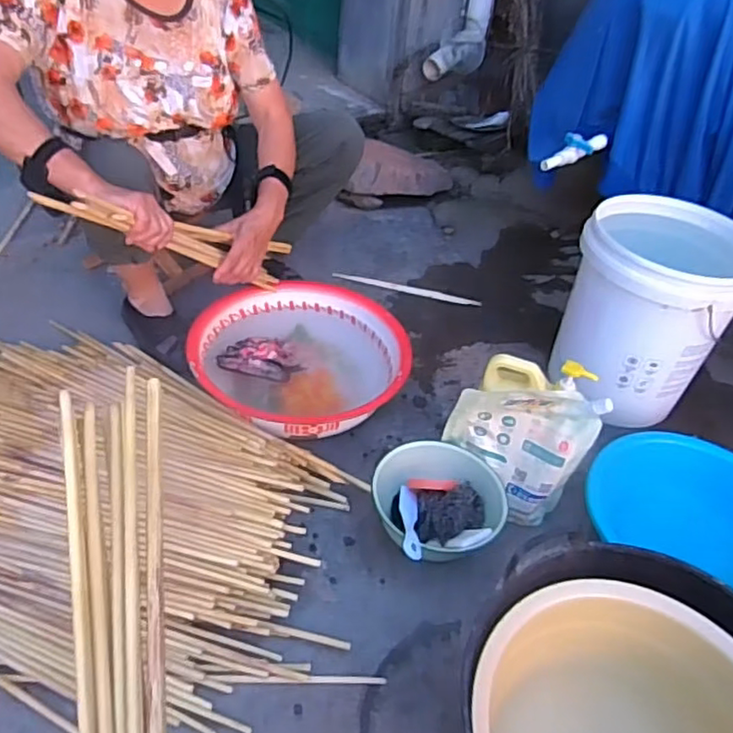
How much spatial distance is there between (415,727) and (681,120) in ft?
3.786

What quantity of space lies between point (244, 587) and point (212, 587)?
0.135 feet

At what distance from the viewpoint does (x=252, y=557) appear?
0.855 m

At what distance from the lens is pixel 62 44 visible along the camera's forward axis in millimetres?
941

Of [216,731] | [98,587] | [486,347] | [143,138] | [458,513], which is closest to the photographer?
[98,587]

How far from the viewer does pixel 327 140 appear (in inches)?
46.56

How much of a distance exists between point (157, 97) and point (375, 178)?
0.710 metres

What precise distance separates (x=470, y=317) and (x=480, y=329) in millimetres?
44

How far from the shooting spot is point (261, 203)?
107.5cm

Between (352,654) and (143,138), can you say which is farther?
(143,138)

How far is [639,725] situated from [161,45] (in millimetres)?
1166

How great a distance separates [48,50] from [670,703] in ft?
3.926

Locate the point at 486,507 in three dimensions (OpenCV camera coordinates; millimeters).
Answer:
(182, 214, 973)

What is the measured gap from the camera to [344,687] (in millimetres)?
802

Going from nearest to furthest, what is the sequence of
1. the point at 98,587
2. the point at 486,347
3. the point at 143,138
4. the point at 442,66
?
the point at 98,587, the point at 143,138, the point at 486,347, the point at 442,66

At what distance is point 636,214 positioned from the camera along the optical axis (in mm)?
1076

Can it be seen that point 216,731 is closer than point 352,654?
Yes

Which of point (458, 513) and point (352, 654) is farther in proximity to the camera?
point (458, 513)

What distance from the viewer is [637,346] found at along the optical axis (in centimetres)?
108.1

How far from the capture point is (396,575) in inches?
36.80

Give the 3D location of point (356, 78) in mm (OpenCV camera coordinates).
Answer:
(-32, -939, 2090)

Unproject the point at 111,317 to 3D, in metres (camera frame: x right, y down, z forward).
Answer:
(-0.500, -0.097, 1.261)

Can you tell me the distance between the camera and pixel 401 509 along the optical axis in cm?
96.1
